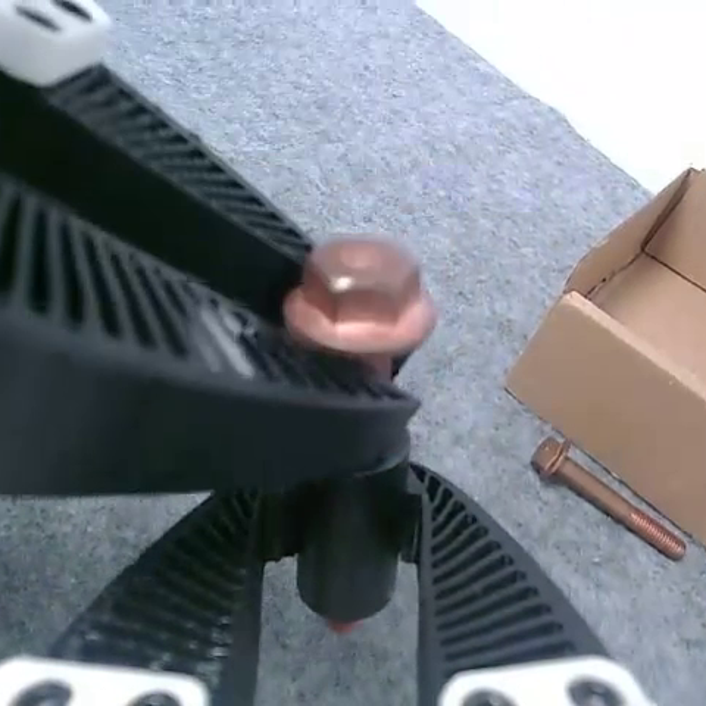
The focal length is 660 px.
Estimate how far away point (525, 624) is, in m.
0.086
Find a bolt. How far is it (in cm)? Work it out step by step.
Location: (553, 464)
Opposite edges: (539, 446), (671, 558)
Apparent span = sqrt((671 - 539)**2 + (558 - 446)**2) = 173 px
Real span ~ 7.5 cm
Depth = focal length * real span / apparent span = 660 * 7.5 / 173 = 28.6 cm
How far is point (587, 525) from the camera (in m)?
0.293
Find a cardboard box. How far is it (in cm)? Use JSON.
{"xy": [696, 327], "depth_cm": 40.4}
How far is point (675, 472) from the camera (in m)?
0.292
